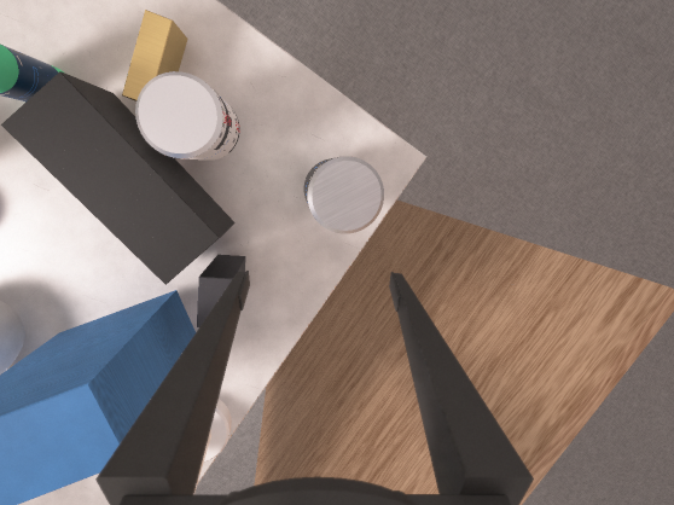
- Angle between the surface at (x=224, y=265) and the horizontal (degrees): 90 degrees
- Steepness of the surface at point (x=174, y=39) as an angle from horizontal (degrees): 90 degrees
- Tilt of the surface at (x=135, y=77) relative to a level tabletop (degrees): 0 degrees
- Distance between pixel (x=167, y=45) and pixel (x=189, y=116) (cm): 10.5 centimeters
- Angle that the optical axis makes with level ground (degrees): 74 degrees
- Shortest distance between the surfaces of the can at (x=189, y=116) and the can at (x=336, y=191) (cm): 9.1 centimeters
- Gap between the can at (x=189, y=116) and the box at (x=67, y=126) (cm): 1.6 centimeters
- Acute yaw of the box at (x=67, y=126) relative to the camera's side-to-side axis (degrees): 50 degrees
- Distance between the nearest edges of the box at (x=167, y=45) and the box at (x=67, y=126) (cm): 1.6 centimeters
